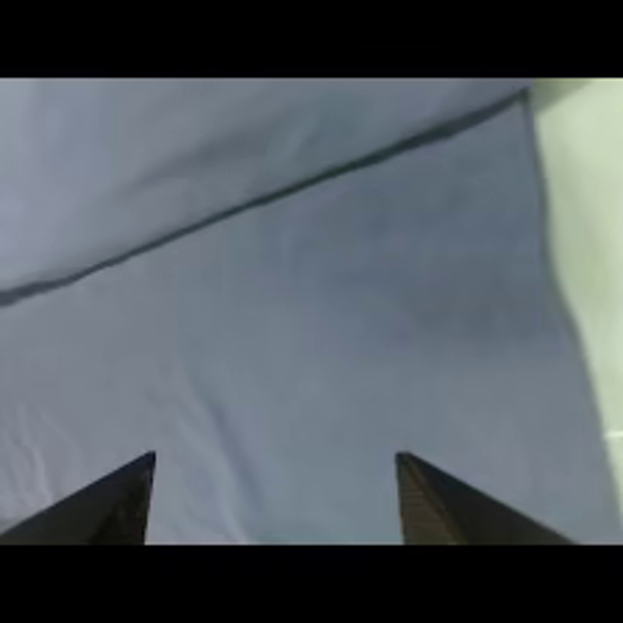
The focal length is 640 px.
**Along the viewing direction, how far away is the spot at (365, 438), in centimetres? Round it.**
25 cm.

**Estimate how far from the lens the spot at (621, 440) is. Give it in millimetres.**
192 mm.

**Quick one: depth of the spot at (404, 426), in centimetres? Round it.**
24 cm.

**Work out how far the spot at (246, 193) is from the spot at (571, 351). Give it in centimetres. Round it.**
13 cm.

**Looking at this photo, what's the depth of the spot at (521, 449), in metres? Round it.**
0.21 m.

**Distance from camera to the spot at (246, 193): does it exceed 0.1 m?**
Yes.

